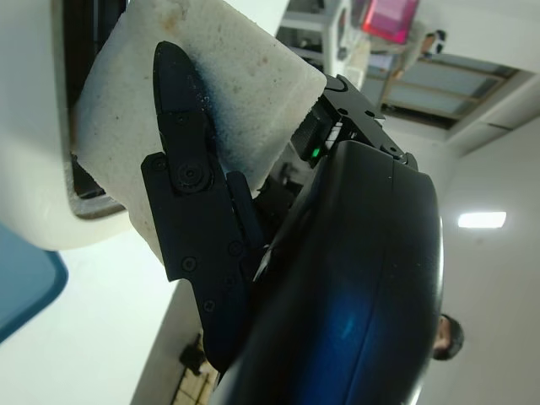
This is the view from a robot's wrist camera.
Q: Quick one: depth of the bread located at (x=245, y=94)? A rough figure will do.
A: 92 millimetres.
Q: Based on this photo, what's the distance between the point at (x=71, y=78) and the bread located at (x=245, y=94)? A rough figure will do.
A: 86 millimetres.
Q: If I'm looking through this camera, how far away is the point at (x=455, y=293)? A rough figure will do.
A: 3013 millimetres.
Q: From where this photo was taken, how far away is the point at (x=196, y=32)? A rough figure will do.
A: 93 millimetres.
Q: In this picture, how far from the camera is the point at (x=71, y=78)? A rough figure will do.
A: 114 millimetres.
